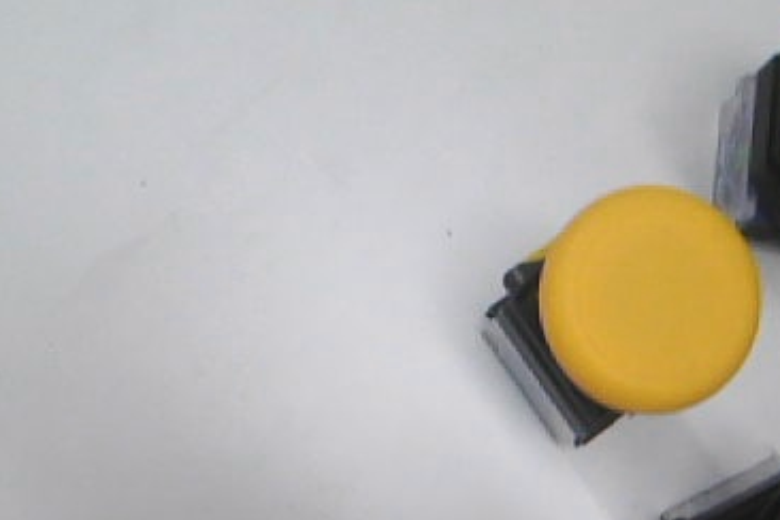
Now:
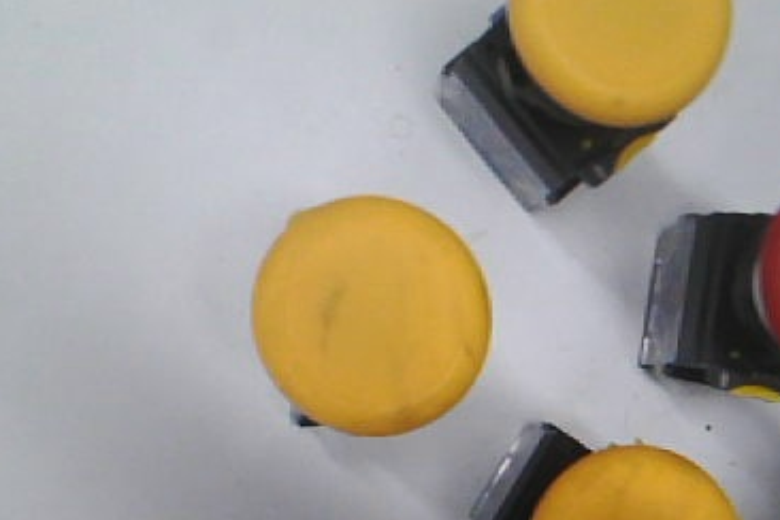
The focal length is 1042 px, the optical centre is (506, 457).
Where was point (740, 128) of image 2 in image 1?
out of view
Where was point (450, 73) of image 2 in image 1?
out of view
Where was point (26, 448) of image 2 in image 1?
[482, 222]
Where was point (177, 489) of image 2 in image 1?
hidden
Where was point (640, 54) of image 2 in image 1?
out of view
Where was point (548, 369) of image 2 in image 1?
out of view
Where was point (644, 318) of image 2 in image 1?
out of view
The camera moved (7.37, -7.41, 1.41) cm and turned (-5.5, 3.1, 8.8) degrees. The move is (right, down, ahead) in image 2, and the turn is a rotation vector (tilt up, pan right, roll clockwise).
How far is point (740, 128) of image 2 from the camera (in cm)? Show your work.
Same point in image 1: out of view, so can't triangulate
Depth by eye: about 25.4 cm
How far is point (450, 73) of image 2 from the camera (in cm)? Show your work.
Same point in image 1: out of view, so can't triangulate
Depth by eye: about 21.9 cm
